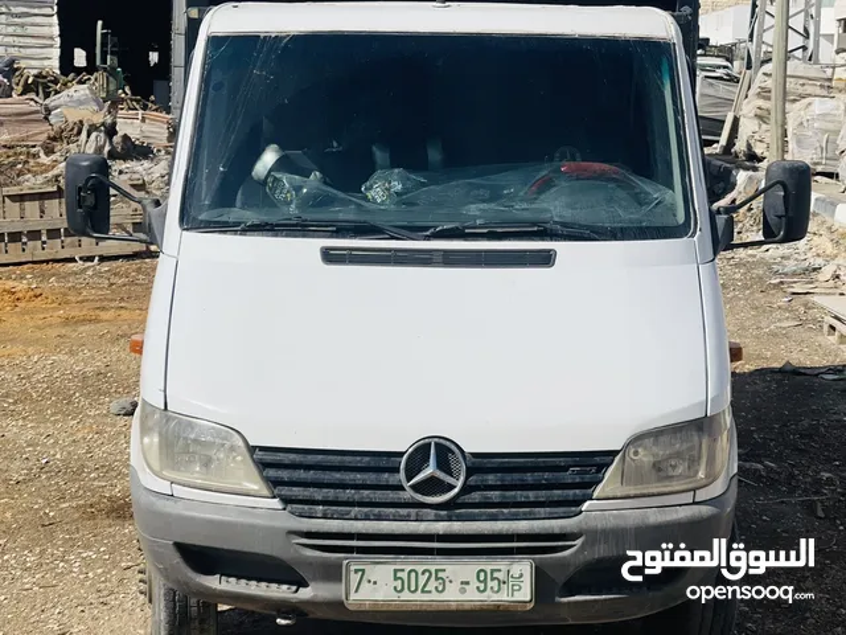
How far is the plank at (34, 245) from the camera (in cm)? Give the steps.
Endpoints: (34, 230), (34, 257)
Actual size ≈ 27.8 cm
Size in the image = 257 - 230 = 27 px
Focal length ≈ 2090 px
Depth = focal length × actual size / size in the image = 2090 × 27.8 / 27 = 2151.9 cm
